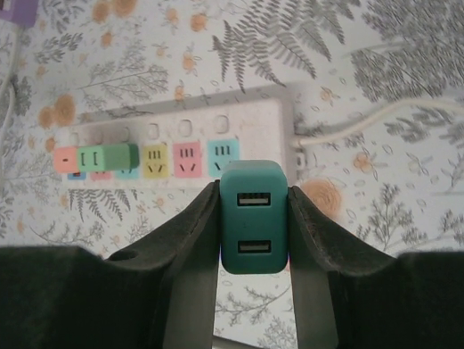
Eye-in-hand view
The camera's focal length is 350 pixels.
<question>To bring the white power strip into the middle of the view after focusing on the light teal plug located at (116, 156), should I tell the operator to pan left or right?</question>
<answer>right</answer>
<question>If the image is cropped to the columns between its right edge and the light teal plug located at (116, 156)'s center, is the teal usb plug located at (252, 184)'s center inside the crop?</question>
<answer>yes</answer>
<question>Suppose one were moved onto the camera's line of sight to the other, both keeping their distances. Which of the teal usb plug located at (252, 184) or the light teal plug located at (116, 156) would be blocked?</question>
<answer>the light teal plug</answer>
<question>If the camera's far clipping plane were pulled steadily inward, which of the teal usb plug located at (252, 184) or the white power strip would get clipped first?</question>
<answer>the white power strip</answer>
